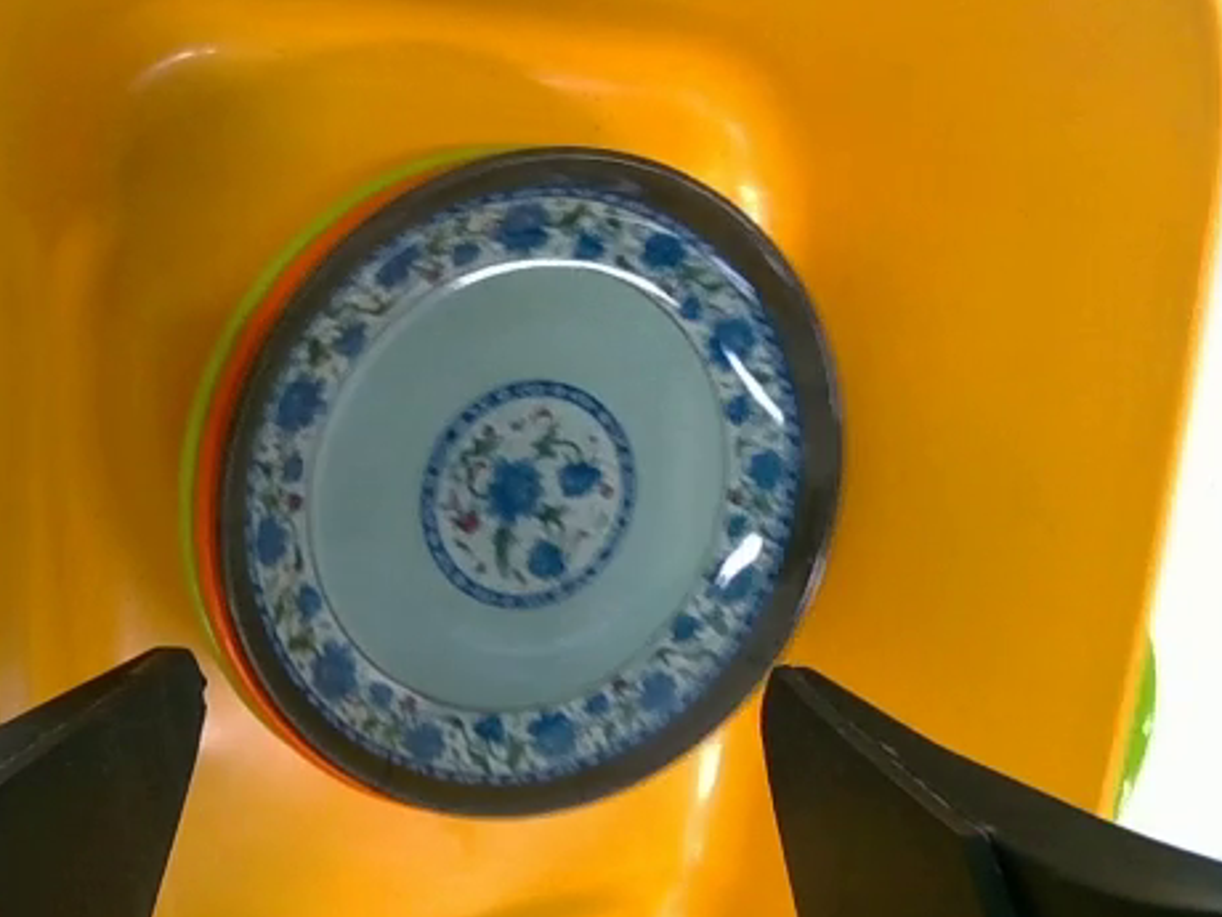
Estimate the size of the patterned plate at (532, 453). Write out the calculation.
Real span ≈ 14.9 cm
Opposite edges: (528, 152), (528, 812)
Apparent span = 812 - 152 = 660 px
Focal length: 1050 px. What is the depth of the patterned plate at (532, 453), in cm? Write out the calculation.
Depth = focal length * real span / apparent span = 1050 * 14.9 / 660 = 23.7 cm
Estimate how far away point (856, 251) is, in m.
0.258
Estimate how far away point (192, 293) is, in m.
0.225
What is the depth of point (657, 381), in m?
0.246
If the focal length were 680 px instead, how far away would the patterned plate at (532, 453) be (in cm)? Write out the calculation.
Depth = focal length * real span / apparent span = 680 * 14.9 / 660 = 15.4 cm
